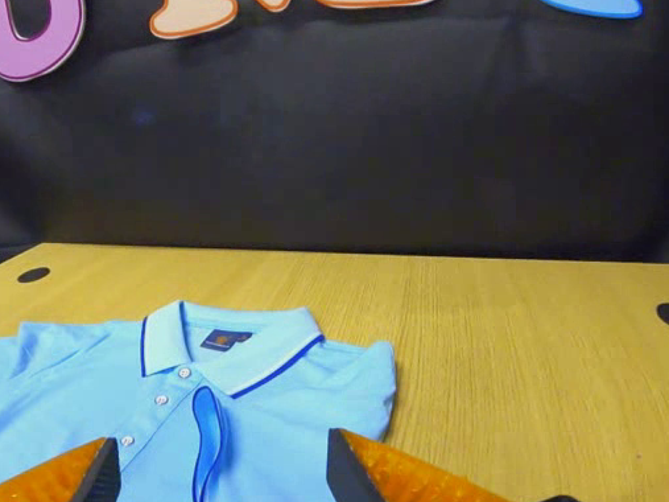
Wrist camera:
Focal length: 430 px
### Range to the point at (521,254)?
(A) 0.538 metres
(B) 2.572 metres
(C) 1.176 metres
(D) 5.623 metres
(A)

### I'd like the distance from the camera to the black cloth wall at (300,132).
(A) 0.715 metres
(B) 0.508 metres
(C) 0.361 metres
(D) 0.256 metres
(B)

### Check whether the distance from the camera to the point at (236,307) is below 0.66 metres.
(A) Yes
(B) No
(A)

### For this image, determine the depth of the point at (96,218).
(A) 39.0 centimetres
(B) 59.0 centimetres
(B)

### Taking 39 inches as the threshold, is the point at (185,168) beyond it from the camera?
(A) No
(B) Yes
(A)

